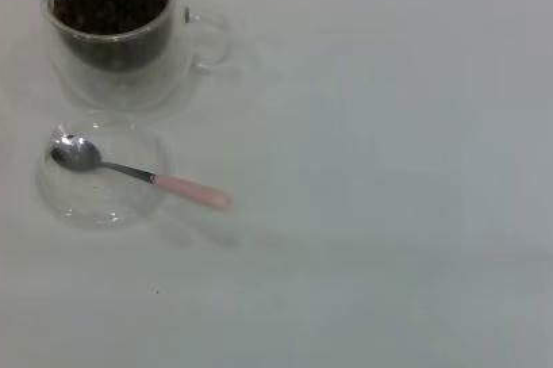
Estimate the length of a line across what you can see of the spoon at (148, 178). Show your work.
Real size: about 12.7 cm
Endpoints: (52, 146), (229, 205)
Size in the image = sqrt((229 - 52)^2 + (205 - 146)^2) = 187 px
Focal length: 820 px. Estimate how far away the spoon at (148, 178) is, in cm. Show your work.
Distance = focal length * real size / size in the image = 820 * 12.7 / 187 = 55.7 cm
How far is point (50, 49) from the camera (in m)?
0.596
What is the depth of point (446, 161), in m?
0.567
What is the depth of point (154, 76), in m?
0.585
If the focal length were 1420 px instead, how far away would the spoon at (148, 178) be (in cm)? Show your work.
Distance = focal length * real size / size in the image = 1420 * 12.7 / 187 = 96.4 cm
